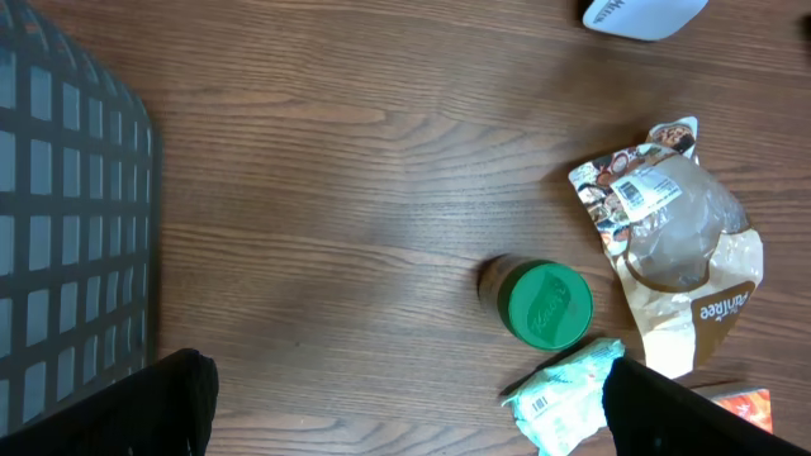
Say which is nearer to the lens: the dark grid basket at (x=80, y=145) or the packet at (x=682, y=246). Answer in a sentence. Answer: Weighing the dark grid basket at (x=80, y=145) against the packet at (x=682, y=246) for camera distance, the nearer is the dark grid basket.
